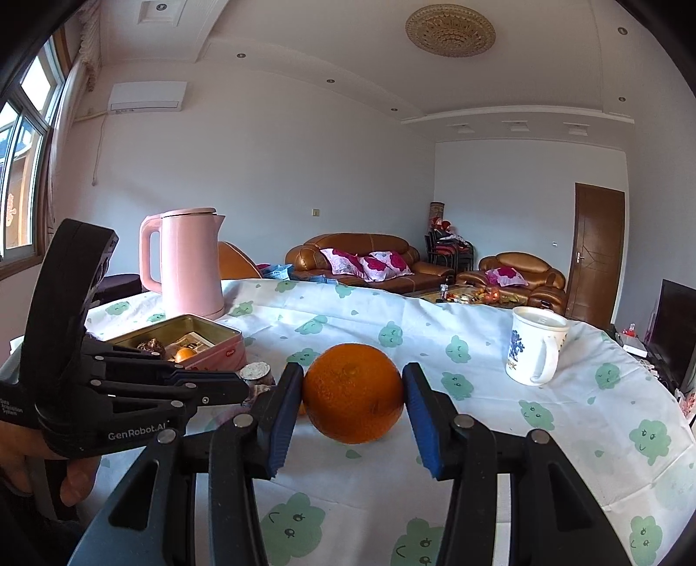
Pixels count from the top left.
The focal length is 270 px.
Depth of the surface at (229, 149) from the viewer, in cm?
220.9 cm
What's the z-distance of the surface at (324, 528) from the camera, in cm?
13.3 cm
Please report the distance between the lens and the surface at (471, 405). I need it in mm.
277 mm
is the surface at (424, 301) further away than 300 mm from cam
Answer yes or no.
yes
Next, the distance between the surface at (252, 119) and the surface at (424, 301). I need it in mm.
2883 mm
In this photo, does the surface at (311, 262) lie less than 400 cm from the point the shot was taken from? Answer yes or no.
yes
